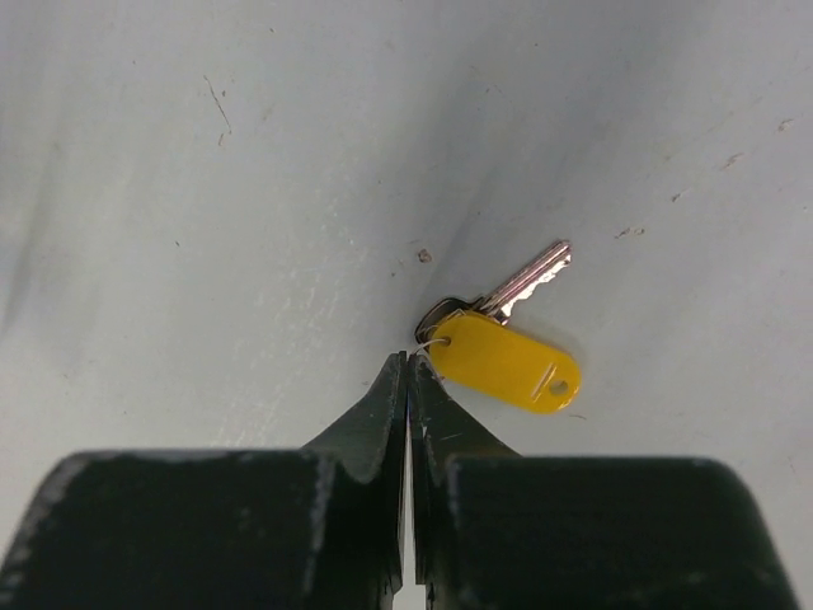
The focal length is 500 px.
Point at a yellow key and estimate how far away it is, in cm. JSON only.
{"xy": [475, 352], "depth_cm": 15.2}
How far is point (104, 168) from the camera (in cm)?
14.4
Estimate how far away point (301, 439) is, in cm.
17.6
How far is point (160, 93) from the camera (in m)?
0.14
